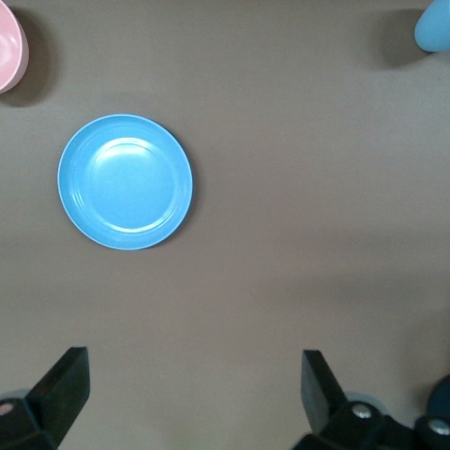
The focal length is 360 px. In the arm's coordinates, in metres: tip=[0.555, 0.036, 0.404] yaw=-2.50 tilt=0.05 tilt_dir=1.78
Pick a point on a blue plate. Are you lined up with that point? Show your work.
Blue plate: pixel (125, 181)
Going straight down, the gripper lands at: (218, 223)
Offset right in the picture ≈ -0.140 m
Offset up in the picture ≈ 0.066 m
Picture right, in the arm's axes = (cos(yaw), sin(yaw)) = (cos(-2.50), sin(-2.50)) = (-0.801, -0.598)
Picture up, in the arm's axes = (-sin(yaw), cos(yaw)) = (0.598, -0.801)
Move = offset right · picture right + offset up · picture up = -0.140 · (-0.801, -0.598) + 0.066 · (0.598, -0.801) = (0.152, 0.031) m
Target = tip + move = (0.555, 0.036) + (0.152, 0.031) = (0.707, 0.067) m
Distance to move = √(0.152² + 0.031²) = 0.155 m
Lined up (within 0.02 m)? 0.155 ≥ 0.02, so no
